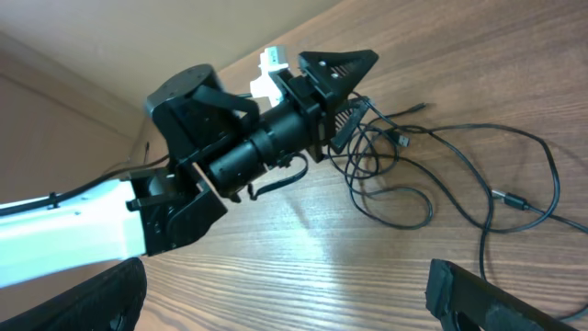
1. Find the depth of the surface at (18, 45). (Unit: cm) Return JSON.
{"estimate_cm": 81.4}
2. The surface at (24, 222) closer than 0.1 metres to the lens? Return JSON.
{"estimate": false}
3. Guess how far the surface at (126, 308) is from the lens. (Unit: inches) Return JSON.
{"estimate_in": 3.3}
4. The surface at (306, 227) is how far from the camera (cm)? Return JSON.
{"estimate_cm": 42.9}
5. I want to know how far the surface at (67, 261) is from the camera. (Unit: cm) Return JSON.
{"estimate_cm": 23.3}
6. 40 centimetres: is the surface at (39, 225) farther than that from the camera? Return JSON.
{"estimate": false}
